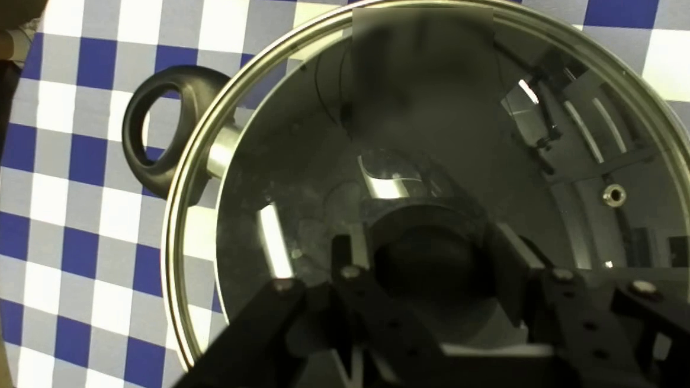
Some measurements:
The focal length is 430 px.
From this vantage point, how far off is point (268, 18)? 35.0 centimeters
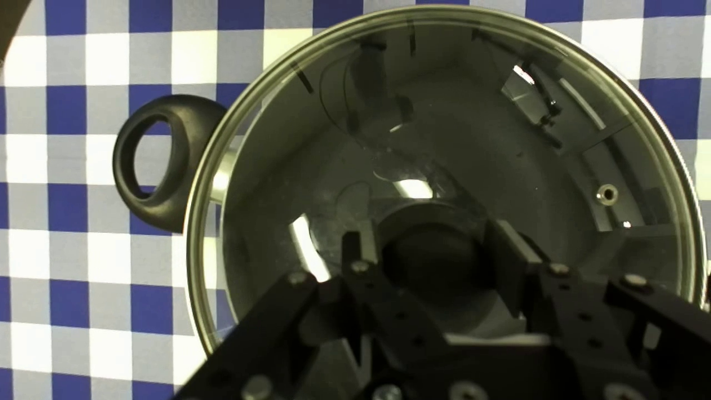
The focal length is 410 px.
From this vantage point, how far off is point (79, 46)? 36.6 centimeters
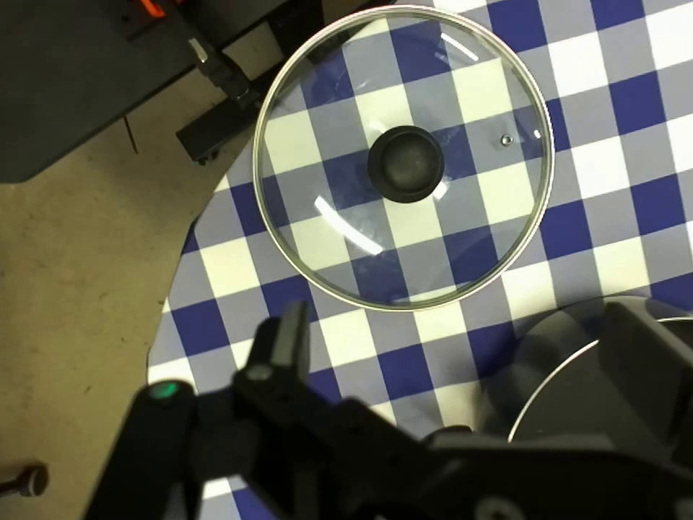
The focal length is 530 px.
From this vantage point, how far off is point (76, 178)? 122.2 centimeters
